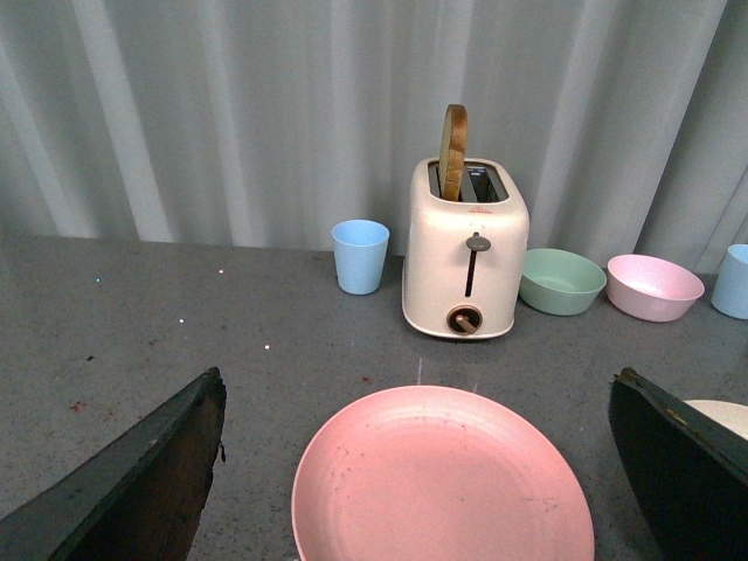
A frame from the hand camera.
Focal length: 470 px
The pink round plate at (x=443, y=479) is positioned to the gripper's right.
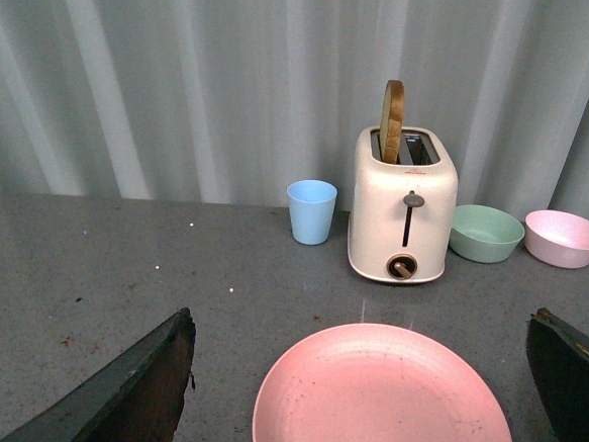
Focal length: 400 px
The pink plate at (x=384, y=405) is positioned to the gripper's right.
